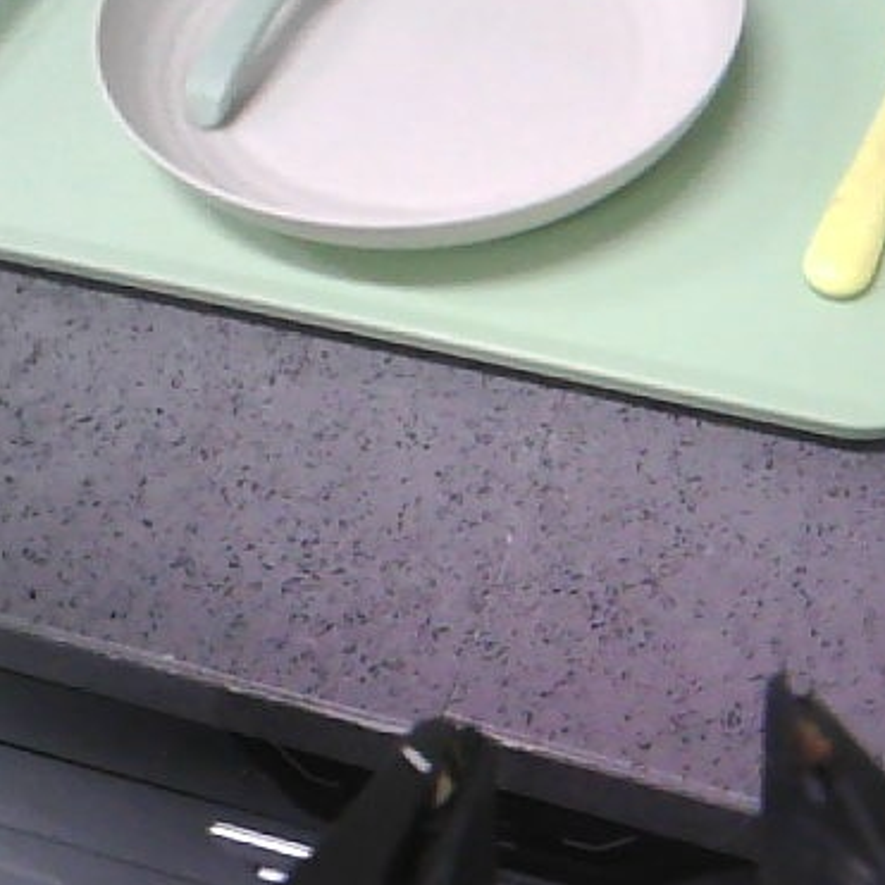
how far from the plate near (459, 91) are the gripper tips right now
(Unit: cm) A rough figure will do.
36
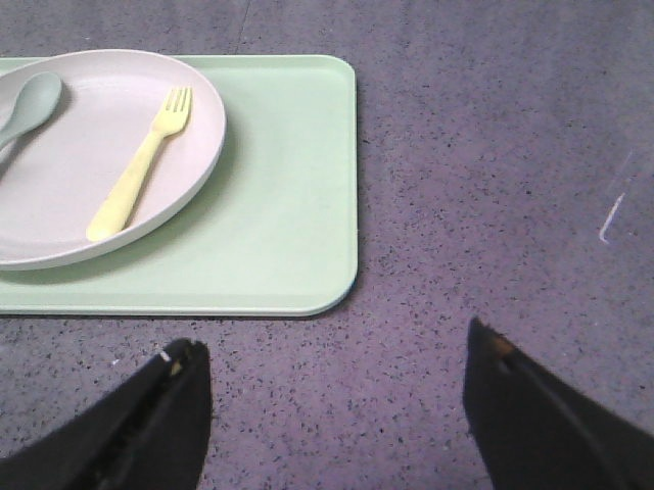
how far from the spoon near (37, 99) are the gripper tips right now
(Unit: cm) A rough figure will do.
40
